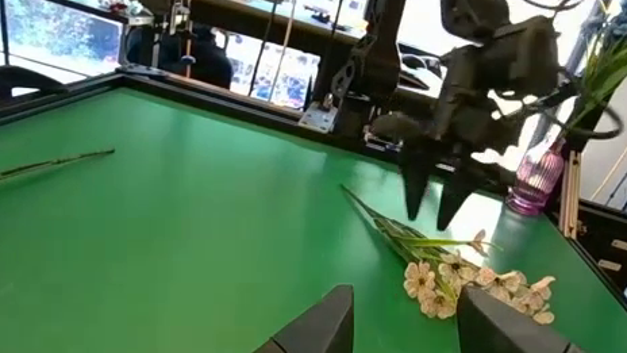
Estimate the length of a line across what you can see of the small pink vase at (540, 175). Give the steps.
Physical size ≈ 6.5 cm
Opposite edges: (519, 165), (555, 183)
Size in the image = √((555 - 519)² + (183 - 165)²) = 40 px
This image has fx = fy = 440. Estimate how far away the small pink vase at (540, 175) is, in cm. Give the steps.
Distance from the camera = focal length · physical size / size in the image = 440 · 6.5 / 40 = 71.5 cm
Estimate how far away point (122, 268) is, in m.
0.333
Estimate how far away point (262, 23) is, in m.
1.008
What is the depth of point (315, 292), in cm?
37.9
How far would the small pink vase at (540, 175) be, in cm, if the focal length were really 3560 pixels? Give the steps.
Distance from the camera = focal length · physical size / size in the image = 3560 · 6.5 / 40 = 578.5 cm
